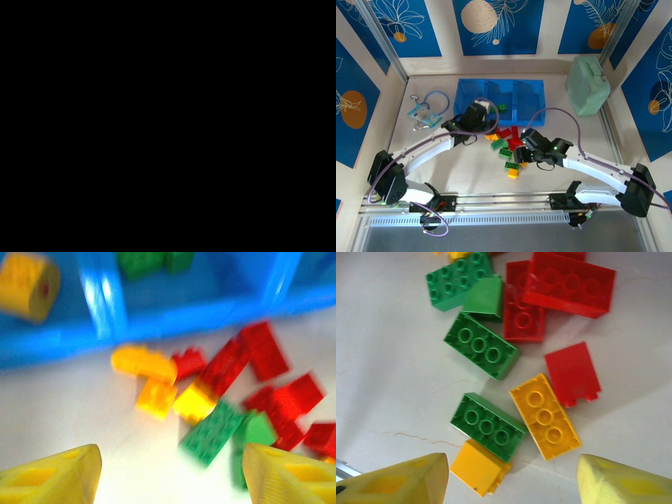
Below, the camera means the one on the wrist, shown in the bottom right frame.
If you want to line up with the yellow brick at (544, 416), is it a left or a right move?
Right

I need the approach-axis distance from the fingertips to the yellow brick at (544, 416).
Around 7.8 centimeters

